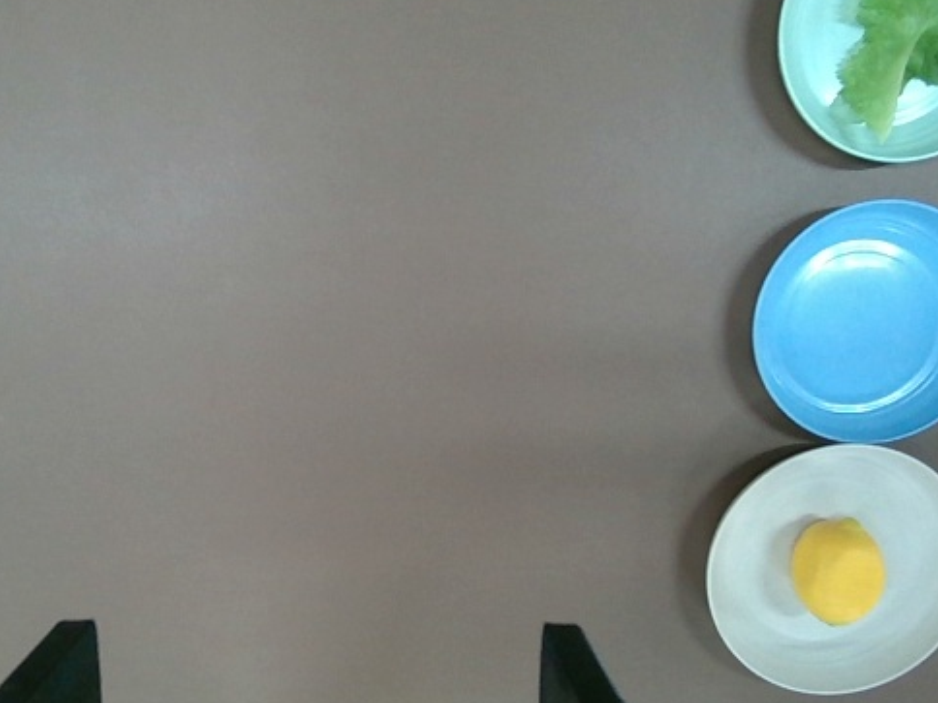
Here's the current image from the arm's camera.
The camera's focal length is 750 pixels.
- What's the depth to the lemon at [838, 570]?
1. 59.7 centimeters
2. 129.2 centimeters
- 1. 59.7 centimeters
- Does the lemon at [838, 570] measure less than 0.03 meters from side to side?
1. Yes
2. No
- 2. No
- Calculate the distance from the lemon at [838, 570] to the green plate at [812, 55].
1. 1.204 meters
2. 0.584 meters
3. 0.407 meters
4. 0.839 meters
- 3. 0.407 meters
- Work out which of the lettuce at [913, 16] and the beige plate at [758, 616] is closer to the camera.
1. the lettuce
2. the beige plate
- 1. the lettuce
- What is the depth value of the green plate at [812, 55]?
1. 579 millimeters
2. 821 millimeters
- 1. 579 millimeters
